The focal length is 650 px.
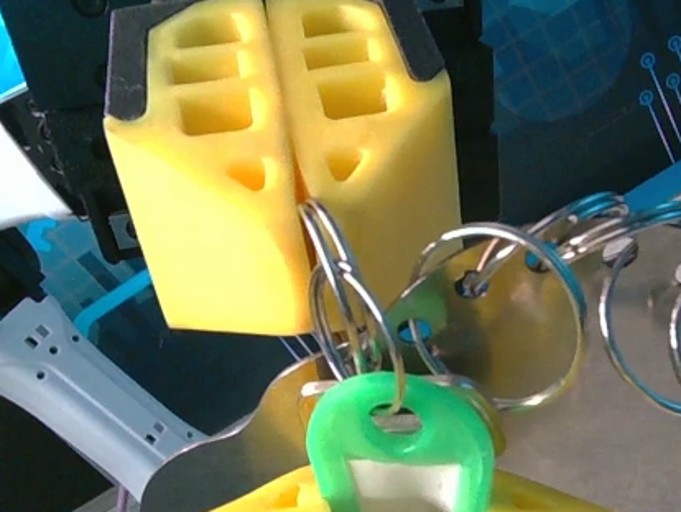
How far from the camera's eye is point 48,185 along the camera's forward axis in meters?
0.282

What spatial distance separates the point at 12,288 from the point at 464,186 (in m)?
0.383

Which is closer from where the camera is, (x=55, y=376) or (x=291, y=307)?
(x=291, y=307)

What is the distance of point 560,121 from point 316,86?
715 millimetres

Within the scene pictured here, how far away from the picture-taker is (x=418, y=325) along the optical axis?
98 millimetres

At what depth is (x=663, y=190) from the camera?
0.748 meters

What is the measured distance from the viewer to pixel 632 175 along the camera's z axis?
30.66 inches

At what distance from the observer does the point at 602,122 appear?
2.464 ft

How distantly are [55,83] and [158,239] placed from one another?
6.2 centimetres

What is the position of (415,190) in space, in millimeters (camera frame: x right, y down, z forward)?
(11, -9, 89)

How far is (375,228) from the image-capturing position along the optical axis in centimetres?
8.3

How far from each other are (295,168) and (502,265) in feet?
0.117

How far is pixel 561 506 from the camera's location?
74 millimetres

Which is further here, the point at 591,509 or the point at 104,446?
the point at 104,446

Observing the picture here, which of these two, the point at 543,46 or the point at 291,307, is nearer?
the point at 291,307

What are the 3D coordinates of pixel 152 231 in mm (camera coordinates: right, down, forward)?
(-27, -3, 95)

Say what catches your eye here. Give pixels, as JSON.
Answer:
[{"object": "keyring", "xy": [329, 282]}]

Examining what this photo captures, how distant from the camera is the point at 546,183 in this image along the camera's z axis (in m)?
0.777
